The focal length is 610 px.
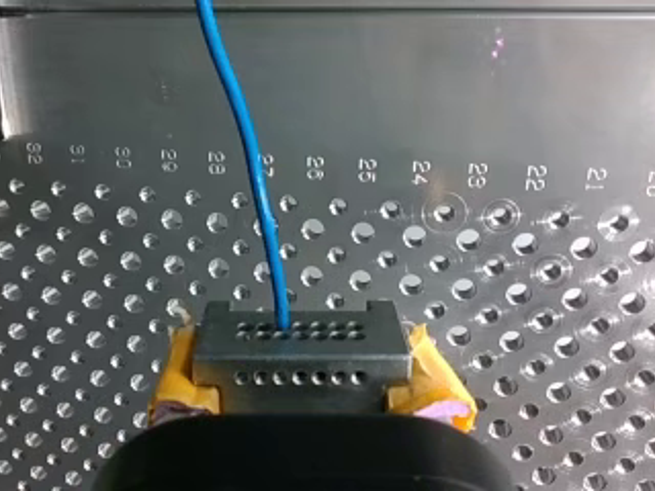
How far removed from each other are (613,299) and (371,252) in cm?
9.1

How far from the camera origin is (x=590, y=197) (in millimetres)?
227

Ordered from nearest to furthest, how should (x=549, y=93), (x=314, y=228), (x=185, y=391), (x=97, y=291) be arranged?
(x=185, y=391) < (x=549, y=93) < (x=314, y=228) < (x=97, y=291)

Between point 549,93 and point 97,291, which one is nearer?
point 549,93

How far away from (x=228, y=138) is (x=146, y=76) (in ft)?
0.13

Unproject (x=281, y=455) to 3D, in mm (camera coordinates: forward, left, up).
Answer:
(79, 6, -27)

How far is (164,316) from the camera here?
0.880 feet

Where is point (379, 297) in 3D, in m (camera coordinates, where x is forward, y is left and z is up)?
(0.251, -0.021, -0.021)

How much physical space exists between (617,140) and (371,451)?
0.18m

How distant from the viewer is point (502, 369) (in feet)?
0.83

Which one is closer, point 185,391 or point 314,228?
point 185,391

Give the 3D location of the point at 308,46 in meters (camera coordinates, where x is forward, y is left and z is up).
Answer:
(0.225, 0.007, 0.072)

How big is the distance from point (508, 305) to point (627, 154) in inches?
2.67

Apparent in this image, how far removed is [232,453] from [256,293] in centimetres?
18.0

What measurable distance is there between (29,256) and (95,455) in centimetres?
10.5

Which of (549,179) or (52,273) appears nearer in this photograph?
(549,179)

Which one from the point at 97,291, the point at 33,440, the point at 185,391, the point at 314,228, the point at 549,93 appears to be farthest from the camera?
the point at 33,440

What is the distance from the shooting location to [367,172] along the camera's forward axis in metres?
0.24

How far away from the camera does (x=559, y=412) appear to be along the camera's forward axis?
0.25 metres

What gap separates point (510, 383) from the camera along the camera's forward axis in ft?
0.83

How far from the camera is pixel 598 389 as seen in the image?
249mm

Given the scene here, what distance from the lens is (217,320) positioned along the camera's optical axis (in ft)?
0.42

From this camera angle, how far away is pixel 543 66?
0.22 m
